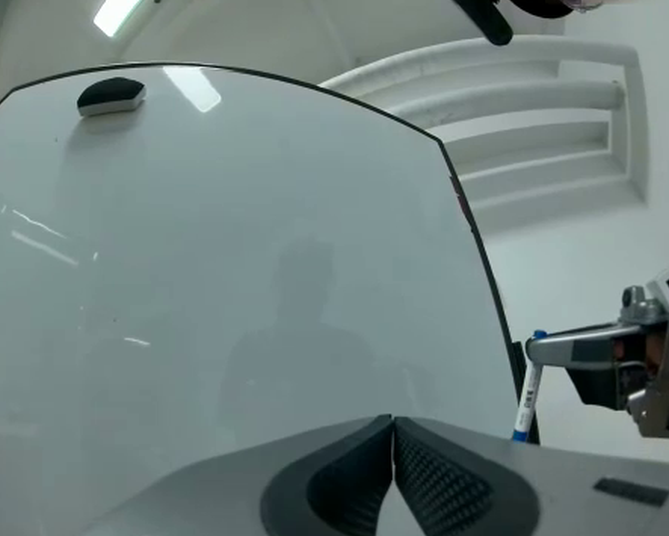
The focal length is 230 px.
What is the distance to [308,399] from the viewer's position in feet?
0.662

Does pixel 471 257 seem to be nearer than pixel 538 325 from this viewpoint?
Yes

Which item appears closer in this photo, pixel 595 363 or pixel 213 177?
pixel 595 363

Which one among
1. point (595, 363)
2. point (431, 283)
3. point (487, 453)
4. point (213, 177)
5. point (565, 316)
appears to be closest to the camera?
point (487, 453)

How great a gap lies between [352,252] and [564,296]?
830 millimetres

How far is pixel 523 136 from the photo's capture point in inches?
30.86

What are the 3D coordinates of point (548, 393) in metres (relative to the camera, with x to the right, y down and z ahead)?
(0.693, 0.404, 0.463)

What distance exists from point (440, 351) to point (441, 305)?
2.74 inches

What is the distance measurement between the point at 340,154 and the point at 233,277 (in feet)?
0.887

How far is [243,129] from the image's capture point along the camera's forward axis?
13.43 inches

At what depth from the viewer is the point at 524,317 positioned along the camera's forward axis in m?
0.604

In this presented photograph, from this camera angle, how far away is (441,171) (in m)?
0.489

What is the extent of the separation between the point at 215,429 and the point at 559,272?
1.030 meters

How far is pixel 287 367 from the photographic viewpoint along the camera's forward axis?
0.211 metres

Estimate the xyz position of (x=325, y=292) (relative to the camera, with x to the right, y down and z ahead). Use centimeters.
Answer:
(-1.1, 2.7, 26.0)

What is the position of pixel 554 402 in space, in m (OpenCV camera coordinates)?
(0.710, 0.433, 0.439)

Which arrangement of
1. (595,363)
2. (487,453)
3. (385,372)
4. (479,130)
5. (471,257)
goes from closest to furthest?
(487,453), (595,363), (385,372), (471,257), (479,130)

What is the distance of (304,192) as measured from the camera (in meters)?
0.318

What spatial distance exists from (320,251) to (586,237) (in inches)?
40.69

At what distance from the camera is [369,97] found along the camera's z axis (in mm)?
775

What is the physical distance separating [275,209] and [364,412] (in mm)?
259

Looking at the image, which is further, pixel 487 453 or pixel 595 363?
pixel 595 363

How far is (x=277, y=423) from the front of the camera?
18.4cm
